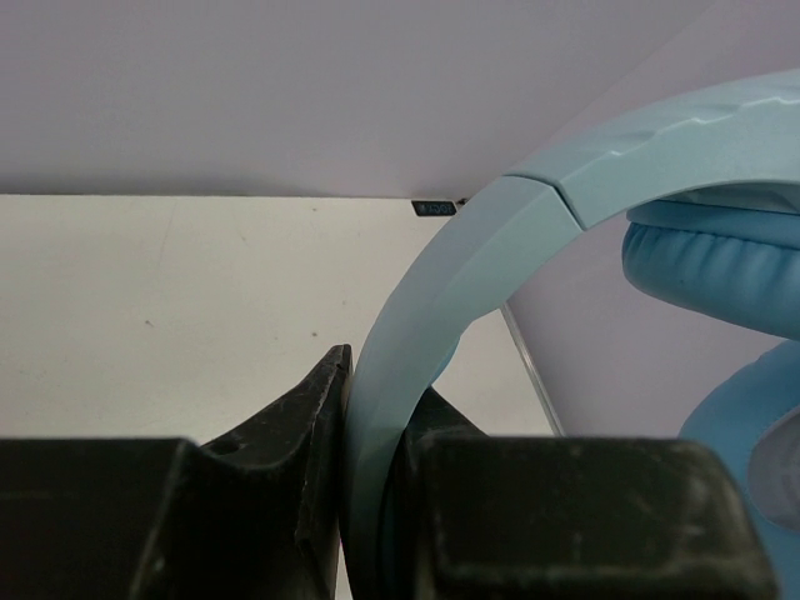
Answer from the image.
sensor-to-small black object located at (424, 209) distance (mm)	900
